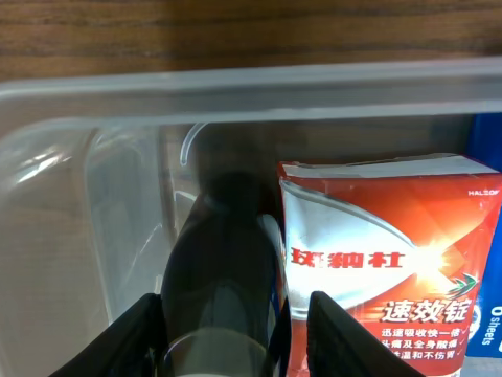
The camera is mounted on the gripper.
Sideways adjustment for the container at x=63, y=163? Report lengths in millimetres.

left by 69

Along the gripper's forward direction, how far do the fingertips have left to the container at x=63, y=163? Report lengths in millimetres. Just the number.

62

